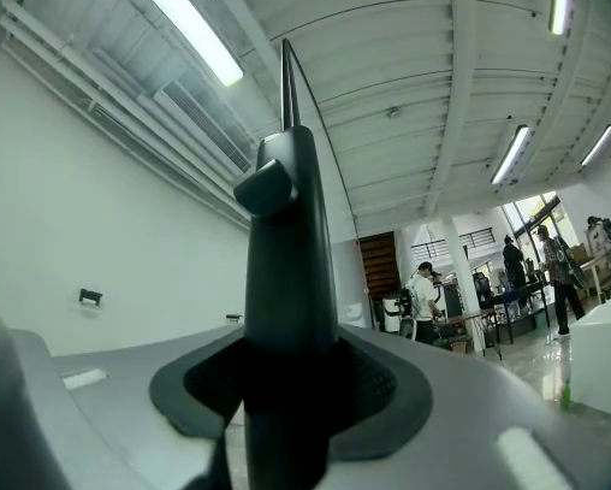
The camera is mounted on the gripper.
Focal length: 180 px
Tell me how far into the scene pixel column 410, row 142 sits, measured from the camera. Measure in metres. Return JSON.
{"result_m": 1.78}
Which is further into the scene, pixel column 195, row 192 or pixel column 375, row 101? Return JSON.
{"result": "pixel column 195, row 192"}
Between pixel column 411, row 186 and pixel column 205, row 84, which is at greater depth? Return JSON.
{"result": "pixel column 411, row 186"}
If I'm looking through this camera, how far away is pixel column 254, row 210 (metres)? Return JSON.
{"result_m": 0.09}
Q: distance between pixel column 202, row 192 and pixel column 205, row 84 (metres)? Return JSON.
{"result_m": 1.23}
